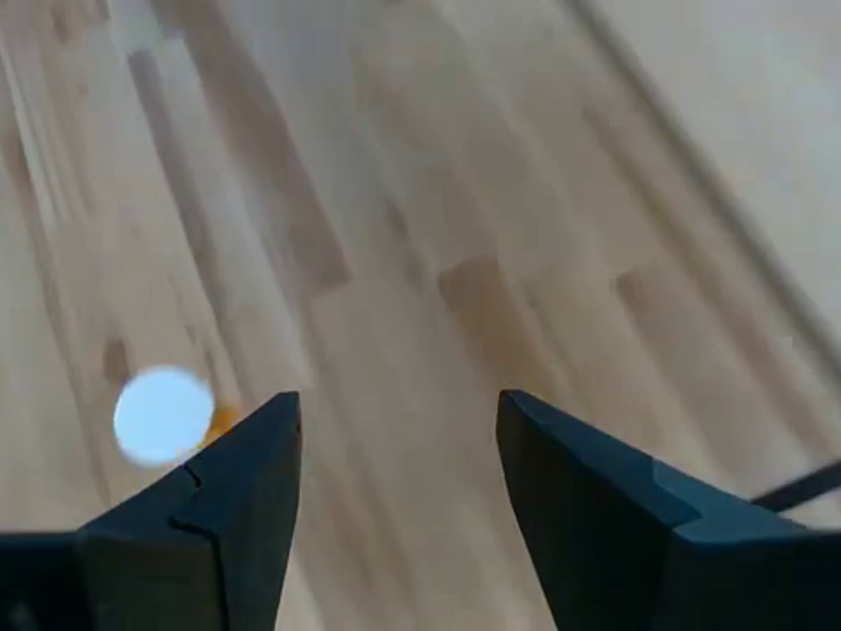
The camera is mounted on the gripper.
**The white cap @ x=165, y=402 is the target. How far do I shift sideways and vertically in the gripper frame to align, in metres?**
0.098 m left, 0.075 m down

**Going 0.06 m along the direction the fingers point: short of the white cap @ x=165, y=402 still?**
Yes

